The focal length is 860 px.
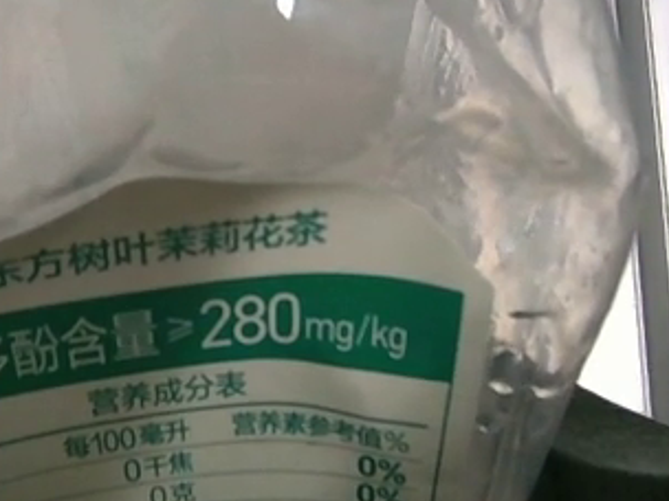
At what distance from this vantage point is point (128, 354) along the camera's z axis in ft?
0.202

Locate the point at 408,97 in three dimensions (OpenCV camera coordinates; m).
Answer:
(0.017, -0.037, 0.211)

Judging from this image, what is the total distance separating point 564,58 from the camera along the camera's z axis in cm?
21.6

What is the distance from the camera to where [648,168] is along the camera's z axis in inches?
8.82

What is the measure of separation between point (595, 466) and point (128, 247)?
0.037 metres

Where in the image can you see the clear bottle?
[170,60]

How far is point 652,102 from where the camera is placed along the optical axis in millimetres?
227

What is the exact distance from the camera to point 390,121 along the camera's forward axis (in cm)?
21.0

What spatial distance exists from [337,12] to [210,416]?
6.48 inches

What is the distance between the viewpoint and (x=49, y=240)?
0.059 m

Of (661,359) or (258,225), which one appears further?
(661,359)

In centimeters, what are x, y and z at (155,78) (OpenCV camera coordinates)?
(-4.3, -4.2, 20.2)

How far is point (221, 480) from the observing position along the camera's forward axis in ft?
0.214

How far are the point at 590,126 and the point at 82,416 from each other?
0.176m

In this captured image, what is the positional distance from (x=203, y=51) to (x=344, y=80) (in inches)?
1.37

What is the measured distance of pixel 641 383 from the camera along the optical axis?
0.217m

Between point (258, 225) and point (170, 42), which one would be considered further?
point (170, 42)
